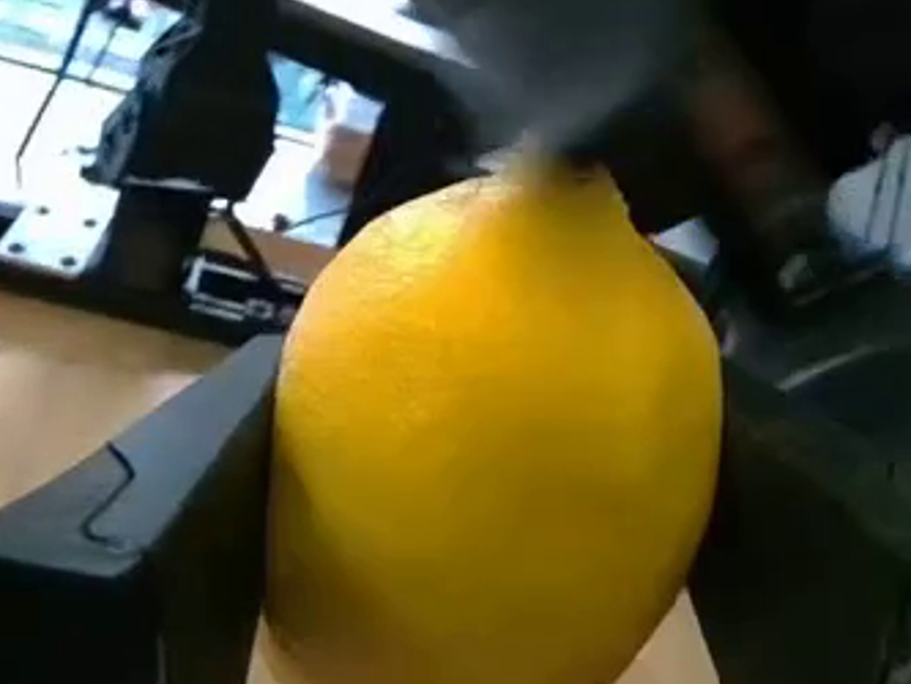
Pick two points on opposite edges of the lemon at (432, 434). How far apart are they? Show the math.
True span: about 4.1 cm
Endpoints: (276, 427), (716, 447)
Span in pixels = sqrt((716 - 276)^2 + (447 - 427)^2) = 440 px
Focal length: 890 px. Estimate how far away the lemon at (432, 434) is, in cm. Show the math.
Depth = focal length * true span / span in pixels = 890 * 4.1 / 440 = 8.3 cm
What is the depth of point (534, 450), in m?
0.078
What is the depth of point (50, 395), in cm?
45.2
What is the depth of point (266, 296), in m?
0.574
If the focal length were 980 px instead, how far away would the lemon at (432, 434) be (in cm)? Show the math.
Depth = focal length * true span / span in pixels = 980 * 4.1 / 440 = 9.1 cm
